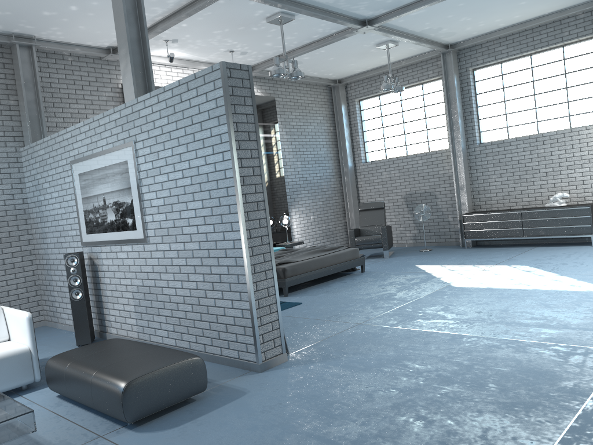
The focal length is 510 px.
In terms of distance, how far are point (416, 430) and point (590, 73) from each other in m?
8.33

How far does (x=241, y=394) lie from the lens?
3714 mm

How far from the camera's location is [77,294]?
573 centimetres

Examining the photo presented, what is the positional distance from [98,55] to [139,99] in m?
3.56

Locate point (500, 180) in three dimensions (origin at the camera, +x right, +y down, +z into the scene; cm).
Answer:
(395, -81, 993)

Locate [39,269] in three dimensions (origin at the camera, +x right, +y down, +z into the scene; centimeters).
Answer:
(-359, 65, 717)

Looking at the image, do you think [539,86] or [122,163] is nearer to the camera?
[122,163]

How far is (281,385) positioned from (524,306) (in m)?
2.82

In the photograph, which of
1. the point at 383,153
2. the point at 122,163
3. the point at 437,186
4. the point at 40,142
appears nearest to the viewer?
the point at 122,163

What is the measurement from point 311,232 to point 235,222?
7.32 m

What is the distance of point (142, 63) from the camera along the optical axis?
5.20 m

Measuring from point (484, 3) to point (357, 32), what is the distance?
6.48 ft

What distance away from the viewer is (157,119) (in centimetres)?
474

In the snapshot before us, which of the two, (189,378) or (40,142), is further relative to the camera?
(40,142)

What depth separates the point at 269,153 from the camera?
34.1 feet

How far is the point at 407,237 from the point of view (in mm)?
11486

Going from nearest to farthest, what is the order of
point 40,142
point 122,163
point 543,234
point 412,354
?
point 412,354 < point 122,163 < point 40,142 < point 543,234

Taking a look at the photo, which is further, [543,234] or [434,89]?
[434,89]

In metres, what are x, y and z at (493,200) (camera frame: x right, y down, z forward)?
(3.86, -0.44, 10.08)

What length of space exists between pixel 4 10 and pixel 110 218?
2954 mm

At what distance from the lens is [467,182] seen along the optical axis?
10178 millimetres

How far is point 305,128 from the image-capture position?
37.6ft

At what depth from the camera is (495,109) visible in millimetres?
10042
